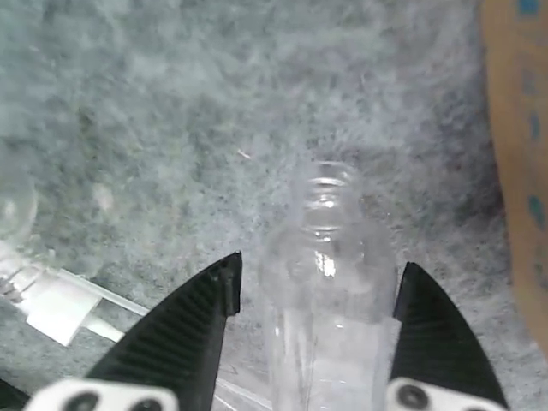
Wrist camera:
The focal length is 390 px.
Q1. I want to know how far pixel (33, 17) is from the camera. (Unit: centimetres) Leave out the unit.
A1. 10.2

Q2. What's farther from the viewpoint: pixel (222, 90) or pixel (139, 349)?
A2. pixel (222, 90)

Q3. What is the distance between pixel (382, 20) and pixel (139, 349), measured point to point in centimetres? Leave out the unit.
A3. 10.0

